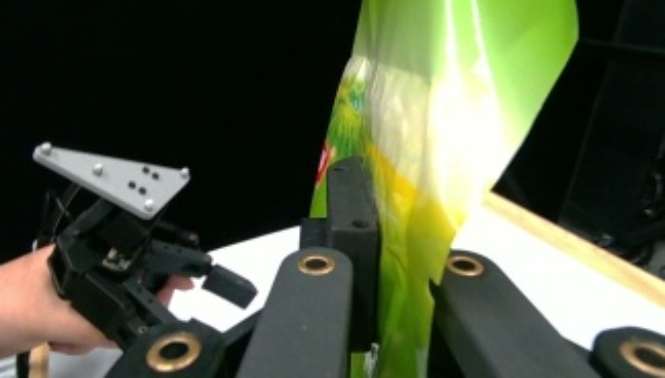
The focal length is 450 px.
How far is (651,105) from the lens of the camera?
129.7 centimetres

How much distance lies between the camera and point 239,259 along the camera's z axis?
19.37 inches

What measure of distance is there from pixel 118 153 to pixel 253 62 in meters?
0.359

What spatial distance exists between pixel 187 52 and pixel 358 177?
0.937 m

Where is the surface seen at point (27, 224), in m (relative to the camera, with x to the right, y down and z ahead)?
(-0.641, 0.076, 0.925)

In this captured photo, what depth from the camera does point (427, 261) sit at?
0.069 meters

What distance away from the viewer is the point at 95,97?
889 millimetres

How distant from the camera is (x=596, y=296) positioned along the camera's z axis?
0.428m

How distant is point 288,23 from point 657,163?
1.346m

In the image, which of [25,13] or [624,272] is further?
[25,13]

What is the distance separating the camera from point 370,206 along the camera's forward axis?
89mm

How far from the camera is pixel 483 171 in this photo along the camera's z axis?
0.210 ft

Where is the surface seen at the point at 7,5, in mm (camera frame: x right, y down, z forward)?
(-572, -323, 762)

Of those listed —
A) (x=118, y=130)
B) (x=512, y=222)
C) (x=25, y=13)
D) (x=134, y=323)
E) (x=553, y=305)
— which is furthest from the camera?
(x=118, y=130)

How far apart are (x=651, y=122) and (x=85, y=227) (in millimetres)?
1528

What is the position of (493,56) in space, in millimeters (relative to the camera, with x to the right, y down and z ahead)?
(23, -19, 65)

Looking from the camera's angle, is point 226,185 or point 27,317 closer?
point 27,317

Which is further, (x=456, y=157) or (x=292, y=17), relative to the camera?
(x=292, y=17)

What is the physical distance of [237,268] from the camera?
1.574 feet

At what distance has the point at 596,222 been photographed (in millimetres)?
1487

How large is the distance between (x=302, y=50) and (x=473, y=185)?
1060mm

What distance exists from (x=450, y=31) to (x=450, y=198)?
0.025 m

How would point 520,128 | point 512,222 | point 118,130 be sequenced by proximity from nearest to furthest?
point 520,128 → point 512,222 → point 118,130
